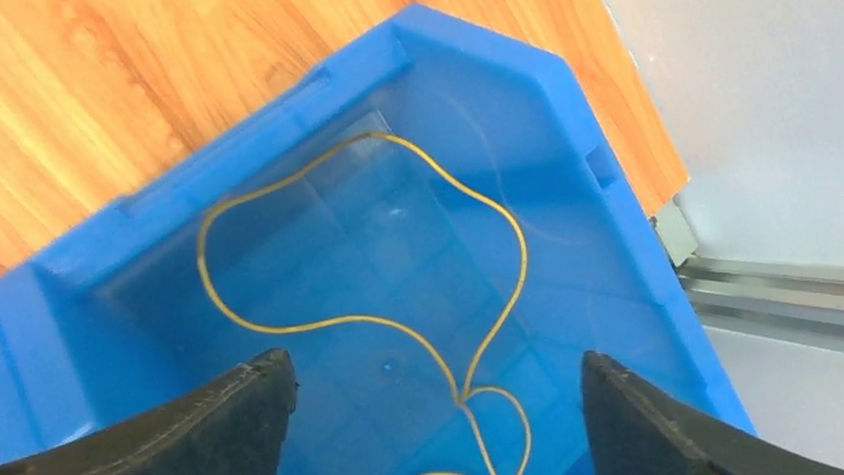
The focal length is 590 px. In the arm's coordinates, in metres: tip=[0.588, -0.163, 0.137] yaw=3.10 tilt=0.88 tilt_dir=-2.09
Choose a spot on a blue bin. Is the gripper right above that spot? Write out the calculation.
Blue bin: pixel (54, 360)
Spot straight below the gripper: (320, 315)
Error right in the image ≈ -0.084 m
Error up in the image ≈ 0.006 m (as if seen from straight overhead; perspective puts the point's pixel below the landing spot)
Image right, in the arm's axes = (cos(yaw), sin(yaw)) = (cos(3.10), sin(3.10)) = (-0.999, 0.042)
Image up, in the arm's axes = (-sin(yaw), cos(yaw)) = (-0.042, -0.999)
Move = error right · image right + error up · image up = -0.084 · (-0.999, 0.042) + 0.006 · (-0.042, -0.999) = (0.084, -0.010) m
Target = tip + move = (0.588, -0.163) + (0.084, -0.010) = (0.672, -0.173) m
Distance to move = √(0.084² + (-0.010)²) = 0.085 m
Lined up (within 0.02 m)? 0.085 ≥ 0.02, so no
